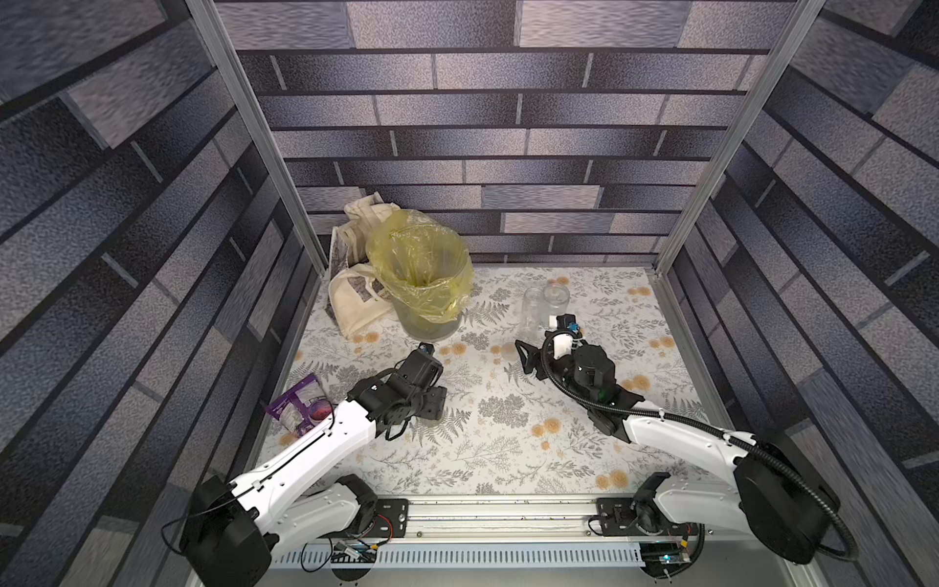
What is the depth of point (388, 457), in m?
0.839
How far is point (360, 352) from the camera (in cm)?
102.2
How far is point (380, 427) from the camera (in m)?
0.540
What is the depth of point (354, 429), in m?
0.506
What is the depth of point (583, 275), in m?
1.211
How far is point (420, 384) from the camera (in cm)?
62.6
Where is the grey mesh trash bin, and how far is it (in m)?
(415, 326), 1.031 m
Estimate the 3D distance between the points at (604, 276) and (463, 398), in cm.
64.4
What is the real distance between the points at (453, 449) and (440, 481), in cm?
7.3
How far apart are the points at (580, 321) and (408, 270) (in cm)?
54.1
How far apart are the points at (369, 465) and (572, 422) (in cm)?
50.0
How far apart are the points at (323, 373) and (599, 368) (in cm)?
73.2
